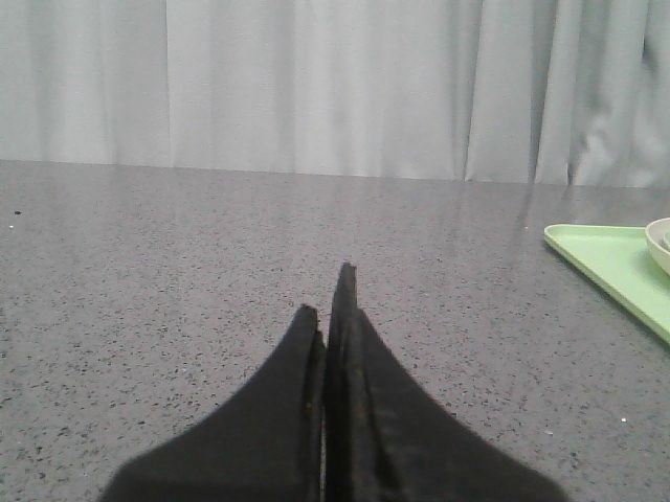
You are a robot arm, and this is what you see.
Prompt: How long would a straight line from pixel column 118, row 87 to pixel column 653, row 466 be?
[a] 37.5 cm
[b] 19.1 cm
[c] 73.8 cm
Response: c

Prompt: How long would a straight line from pixel column 506, row 275 to pixel column 452, row 426 be?
[a] 38.7 cm
[b] 134.6 cm
[c] 72.2 cm
Response: a

Prompt: How long would a straight line from pixel column 182, row 348 to pixel column 605, row 408 be?
[a] 23.8 cm
[b] 13.4 cm
Response: a

Prompt: Which object lies further away from the lens, pixel column 506, row 275 or pixel column 452, row 426?
[a] pixel column 452, row 426
[b] pixel column 506, row 275
Response: b

Prompt: Is pixel column 182, row 348 nearer than 47 cm to the camera or not?
[a] No
[b] Yes
Response: b

Prompt: How far into the scene is pixel column 321, row 394, counting from the camera?
[a] 5.9 cm
[b] 10.1 cm
Response: b

